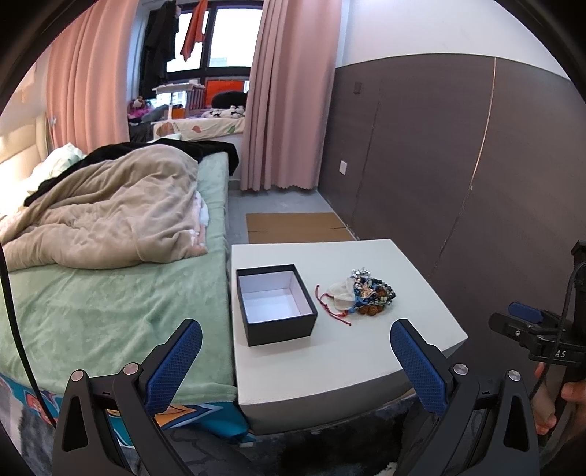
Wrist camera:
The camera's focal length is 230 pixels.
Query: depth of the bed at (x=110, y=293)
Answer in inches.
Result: 13.4
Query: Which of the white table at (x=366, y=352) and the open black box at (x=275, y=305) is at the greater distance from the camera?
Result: open black box
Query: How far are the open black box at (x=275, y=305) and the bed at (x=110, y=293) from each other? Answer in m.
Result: 0.347
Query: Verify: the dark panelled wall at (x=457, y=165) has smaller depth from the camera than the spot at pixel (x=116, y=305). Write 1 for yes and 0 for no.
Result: 0
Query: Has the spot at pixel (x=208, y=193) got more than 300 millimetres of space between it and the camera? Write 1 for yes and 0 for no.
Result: 1
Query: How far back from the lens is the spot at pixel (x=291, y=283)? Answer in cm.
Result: 41.5
